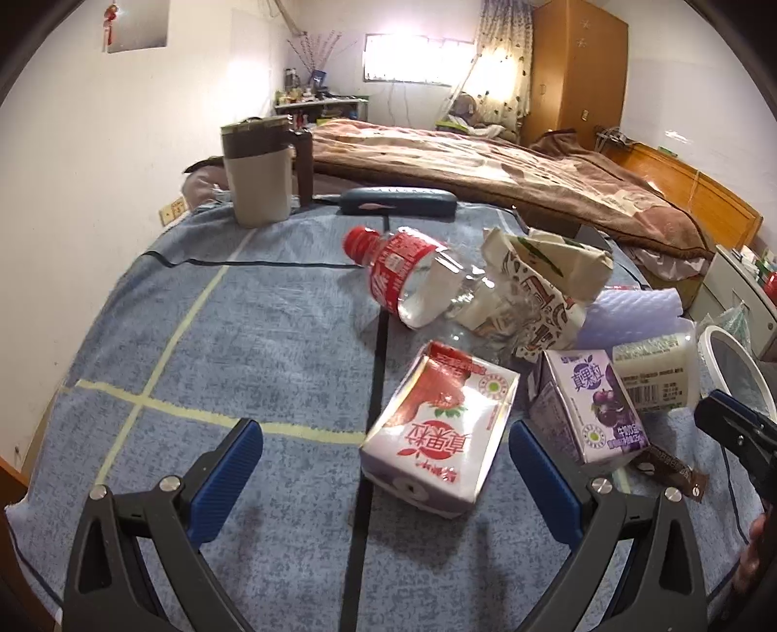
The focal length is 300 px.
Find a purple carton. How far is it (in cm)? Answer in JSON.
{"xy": [581, 407], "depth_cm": 12.2}
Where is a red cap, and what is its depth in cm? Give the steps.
Pixel: (360, 237)
Edge pixels: (350, 258), (367, 227)
Apparent span = sqrt((367 - 350)^2 + (258 - 227)^2) = 35 px
Real span: about 2.8 cm
Distance from the camera = focal length * real span / apparent span = 300 * 2.8 / 35 = 24.0 cm
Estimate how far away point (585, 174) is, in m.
1.20
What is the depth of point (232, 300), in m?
0.22
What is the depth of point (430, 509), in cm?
11.1
